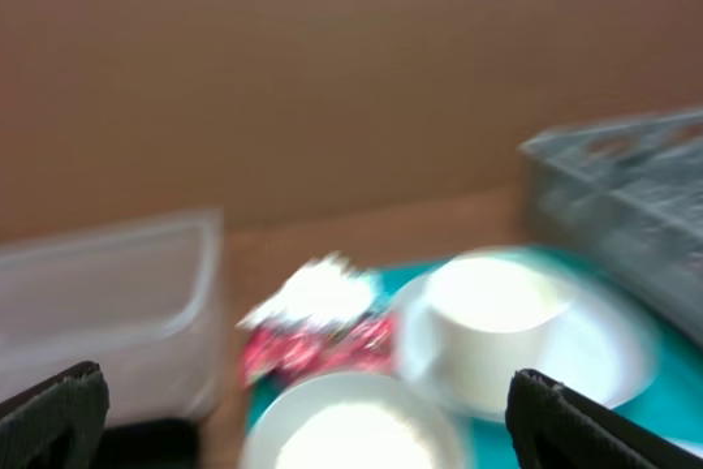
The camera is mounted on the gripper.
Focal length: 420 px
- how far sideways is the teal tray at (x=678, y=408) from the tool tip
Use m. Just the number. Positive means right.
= +0.235
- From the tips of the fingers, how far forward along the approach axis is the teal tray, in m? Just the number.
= 0.120
